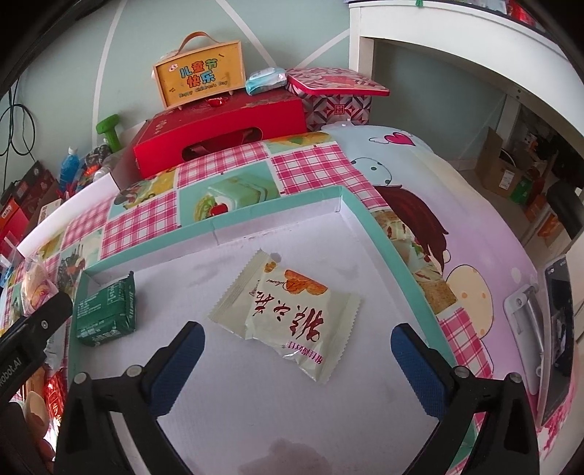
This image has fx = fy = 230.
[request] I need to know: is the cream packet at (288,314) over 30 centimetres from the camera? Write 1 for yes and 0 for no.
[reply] 0
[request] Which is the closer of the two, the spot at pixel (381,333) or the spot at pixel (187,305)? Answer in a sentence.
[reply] The spot at pixel (381,333) is nearer the lens.
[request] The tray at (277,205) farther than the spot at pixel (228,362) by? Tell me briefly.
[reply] Around 5.2 centimetres, I think.
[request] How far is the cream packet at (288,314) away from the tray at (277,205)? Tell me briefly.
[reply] About 9.9 centimetres, straight-line.
